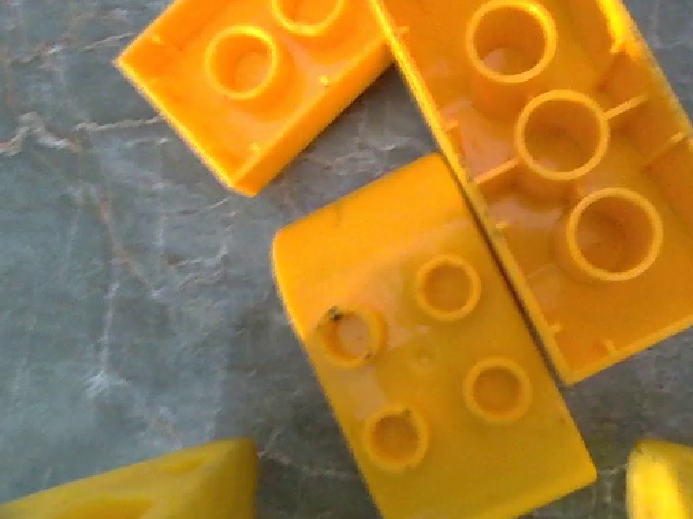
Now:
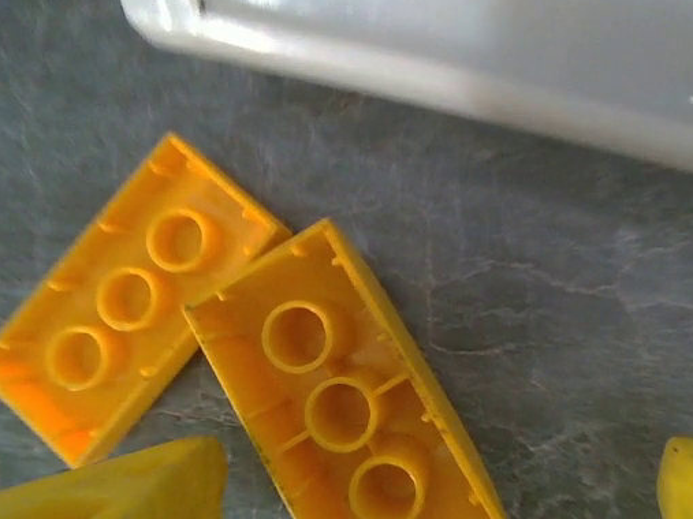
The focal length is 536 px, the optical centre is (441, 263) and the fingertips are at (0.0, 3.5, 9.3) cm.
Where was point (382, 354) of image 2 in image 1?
[613, 72]
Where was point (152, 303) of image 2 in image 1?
[337, 4]
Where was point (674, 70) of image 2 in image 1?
out of view
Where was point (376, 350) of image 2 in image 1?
[604, 68]
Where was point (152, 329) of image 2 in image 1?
[333, 38]
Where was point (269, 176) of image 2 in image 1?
out of view
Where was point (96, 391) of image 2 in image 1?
[262, 102]
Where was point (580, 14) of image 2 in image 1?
out of view
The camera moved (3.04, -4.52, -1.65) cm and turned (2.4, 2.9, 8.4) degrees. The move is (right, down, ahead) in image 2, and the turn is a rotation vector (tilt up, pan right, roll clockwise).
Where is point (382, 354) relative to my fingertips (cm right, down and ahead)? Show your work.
Match in image 1: (613, 72)
Lens distortion: small
Without the rotation = (613, 72) rotated by (-2.4, -2.9, -8.4) degrees = (554, 79)
Parallax in y = 79 − 354 = -275 px
Pixels from centre = 79 − 263 = -184 px
Depth = (focal length × move down − pixels from centre × move ahead) ÷ parallax = (536 × (-4.52) − (-184) × (-1.65)) ÷ (-275) = (-2422.72 − 303.6) ÷ (-275) = -2726.32 ÷ (-275) = 9.9 cm
Right of the camera = (x − centre x) × depth ÷ focal length = (382 − 441) × 9.9 ÷ 536 = -1.1 cm
Down from the camera = (y − centre y) × depth ÷ focal length = (354 − 263) × 9.9 ÷ 536 = 1.7 cm
From the fingertips = (right, down, depth) − fingertips = (-1.1, 1.7, 9.9) − (0.0, 3.5, 9.3) = (-1.1, -1.8, 0.6) cm
Between the fingers? maybe
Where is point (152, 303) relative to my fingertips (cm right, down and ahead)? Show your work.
Match in image 1: (337, 4)
Lens distortion: small
Without the rotation = (337, 4) rotated by (-2.4, -2.9, -8.4) degrees = (276, 48)
Parallax in y = 48 − 303 = -255 px
Pixels from centre = 48 − 263 = -215 px
Depth = (focal length × move down − pixels from centre × move ahead) ÷ parallax = (536 × (-4.52) − (-215) × (-1.65)) ÷ (-255) = (-2422.72 − 354.75) ÷ (-255) = -2777.47 ÷ (-255) = 10.9 cm
Right of the camera = (x − centre x) × depth ÷ focal length = (152 − 441) × 10.9 ÷ 536 = -5.9 cm
Down from the camera = (y − centre y) × depth ÷ focal length = (303 − 263) × 10.9 ÷ 536 = 0.8 cm
From the fingertips = (right, down, depth) − fingertips = (-5.9, 0.8, 10.9) − (0.0, 3.5, 9.3) = (-5.9, -2.7, 1.6) cm
Between the fingers? no
